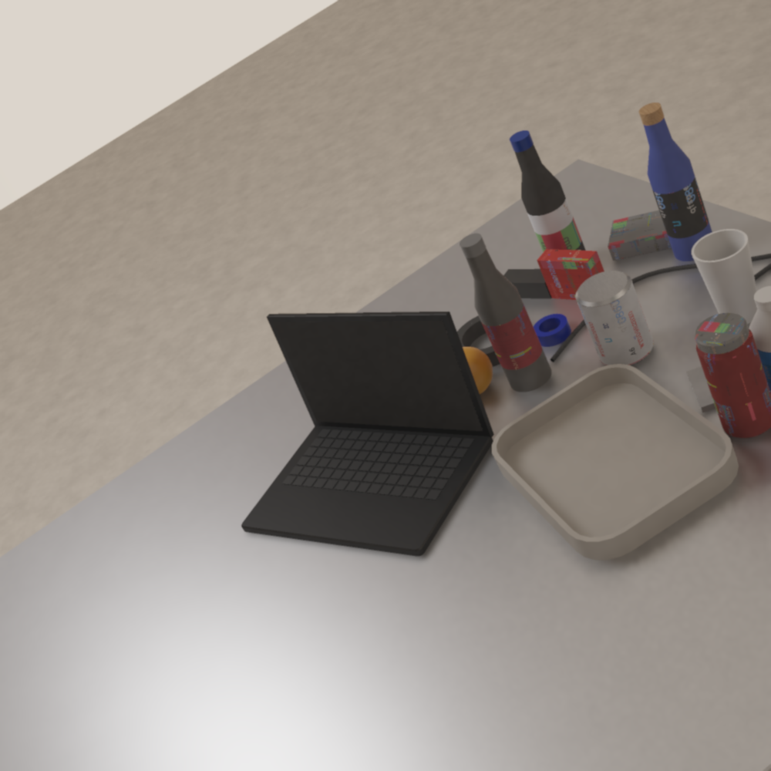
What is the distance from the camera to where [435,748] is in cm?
124.3

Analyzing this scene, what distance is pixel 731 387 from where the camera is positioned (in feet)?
4.453

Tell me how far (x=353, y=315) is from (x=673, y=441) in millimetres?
438

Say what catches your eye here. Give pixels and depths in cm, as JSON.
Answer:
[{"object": "tray", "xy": [614, 460], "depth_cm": 146.5}, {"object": "bottle", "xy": [505, 320], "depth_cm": 158.0}]

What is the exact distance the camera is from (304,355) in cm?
169.2

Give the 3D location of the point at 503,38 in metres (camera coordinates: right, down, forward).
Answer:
(0.456, -1.337, 4.701)

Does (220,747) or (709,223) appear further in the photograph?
(709,223)

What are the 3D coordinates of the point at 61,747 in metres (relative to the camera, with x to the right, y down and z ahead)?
(-0.392, 0.437, 1.475)

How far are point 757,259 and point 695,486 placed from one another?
459 mm

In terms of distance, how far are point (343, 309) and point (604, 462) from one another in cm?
214.3

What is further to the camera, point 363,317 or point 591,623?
point 363,317

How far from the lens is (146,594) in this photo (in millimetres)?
1642

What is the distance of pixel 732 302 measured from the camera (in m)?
1.545

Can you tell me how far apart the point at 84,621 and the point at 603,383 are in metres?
0.764

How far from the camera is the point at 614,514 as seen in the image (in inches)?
54.85

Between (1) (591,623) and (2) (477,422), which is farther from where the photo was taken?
(2) (477,422)

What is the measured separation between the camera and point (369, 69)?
504.7 cm

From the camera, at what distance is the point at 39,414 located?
3.829m
